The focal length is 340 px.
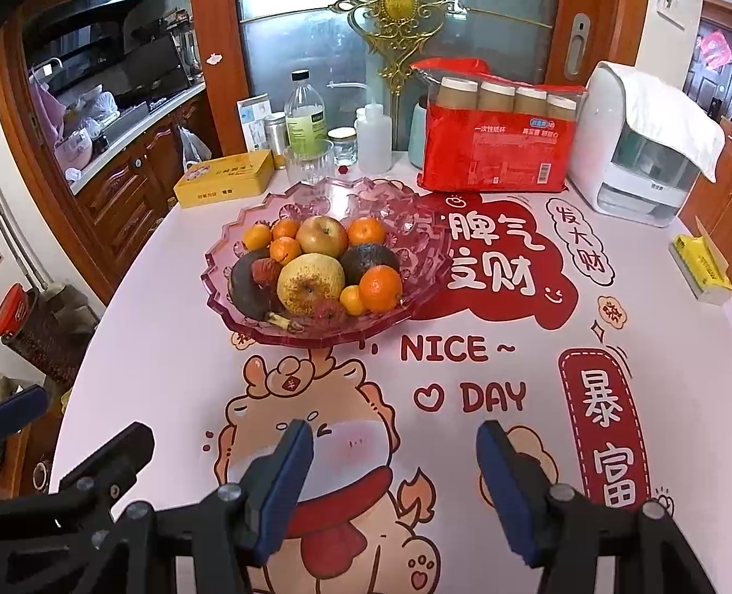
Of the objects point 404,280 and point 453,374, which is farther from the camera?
point 404,280

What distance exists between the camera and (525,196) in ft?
1.776

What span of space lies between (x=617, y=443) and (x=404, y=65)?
0.705 meters

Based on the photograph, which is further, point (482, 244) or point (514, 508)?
point (482, 244)

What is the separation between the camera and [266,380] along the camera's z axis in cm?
32.9

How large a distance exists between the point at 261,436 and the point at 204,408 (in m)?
0.076

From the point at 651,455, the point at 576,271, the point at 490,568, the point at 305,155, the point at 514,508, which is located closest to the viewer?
the point at 514,508

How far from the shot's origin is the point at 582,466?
24.4cm

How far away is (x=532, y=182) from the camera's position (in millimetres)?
528

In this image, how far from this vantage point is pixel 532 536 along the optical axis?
55 millimetres

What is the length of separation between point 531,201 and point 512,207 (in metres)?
0.054

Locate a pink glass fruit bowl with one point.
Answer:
(426, 247)

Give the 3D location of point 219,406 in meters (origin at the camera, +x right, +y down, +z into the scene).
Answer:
(-0.156, 0.109, 0.313)

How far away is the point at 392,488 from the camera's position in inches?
9.98

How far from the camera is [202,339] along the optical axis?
0.370m

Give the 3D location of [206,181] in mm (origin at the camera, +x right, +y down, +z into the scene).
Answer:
(-294, -220, 544)

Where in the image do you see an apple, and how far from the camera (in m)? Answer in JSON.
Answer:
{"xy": [323, 234], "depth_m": 0.388}

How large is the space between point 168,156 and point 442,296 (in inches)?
68.29

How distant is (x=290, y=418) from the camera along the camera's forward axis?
0.302 meters

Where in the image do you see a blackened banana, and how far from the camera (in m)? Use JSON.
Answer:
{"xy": [246, 291], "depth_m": 0.325}

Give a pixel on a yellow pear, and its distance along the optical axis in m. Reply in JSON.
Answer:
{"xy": [310, 284], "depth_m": 0.332}

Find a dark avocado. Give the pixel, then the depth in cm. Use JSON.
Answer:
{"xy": [369, 261], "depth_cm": 35.2}
